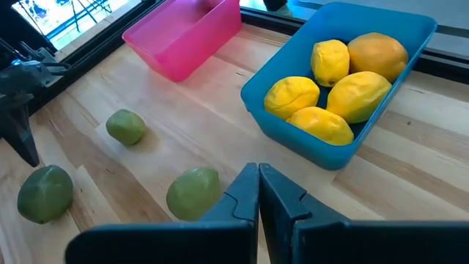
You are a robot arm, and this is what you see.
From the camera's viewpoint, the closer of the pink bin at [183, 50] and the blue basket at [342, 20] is the blue basket.
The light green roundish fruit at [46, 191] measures 57mm across.
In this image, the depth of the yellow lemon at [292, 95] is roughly 261mm.
